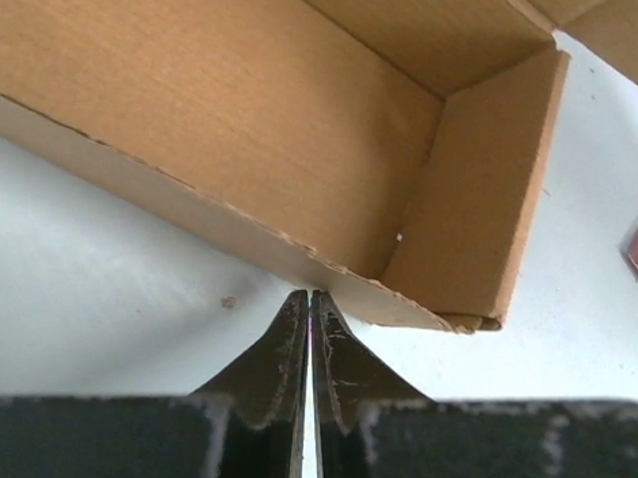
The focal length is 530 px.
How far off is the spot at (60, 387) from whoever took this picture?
Around 13.2 centimeters.
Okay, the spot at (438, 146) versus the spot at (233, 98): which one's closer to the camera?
The spot at (233, 98).
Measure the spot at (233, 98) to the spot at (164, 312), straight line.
Around 6.8 centimeters.
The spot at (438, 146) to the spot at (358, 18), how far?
Around 5.2 centimeters.
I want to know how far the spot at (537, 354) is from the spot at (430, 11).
Around 13.2 centimeters.
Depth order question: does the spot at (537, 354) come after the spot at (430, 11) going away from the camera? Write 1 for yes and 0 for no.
1
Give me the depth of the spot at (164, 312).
Around 14.5 centimeters.
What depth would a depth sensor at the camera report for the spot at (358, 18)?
Around 17.6 centimeters.
